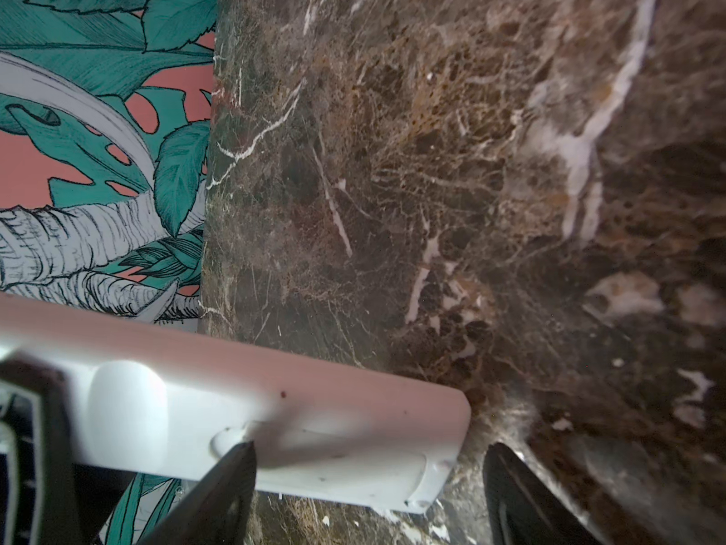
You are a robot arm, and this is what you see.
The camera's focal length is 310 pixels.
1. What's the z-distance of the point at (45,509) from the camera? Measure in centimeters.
8.6 cm
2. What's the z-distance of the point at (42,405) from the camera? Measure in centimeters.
7.9 cm
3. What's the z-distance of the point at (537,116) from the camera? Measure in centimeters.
10.1 cm
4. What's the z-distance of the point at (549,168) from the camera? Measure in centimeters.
9.7 cm
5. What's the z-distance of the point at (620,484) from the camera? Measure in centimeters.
8.0 cm
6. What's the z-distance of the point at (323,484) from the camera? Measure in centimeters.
10.2 cm
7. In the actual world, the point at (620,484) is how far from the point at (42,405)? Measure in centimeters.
15.5 cm
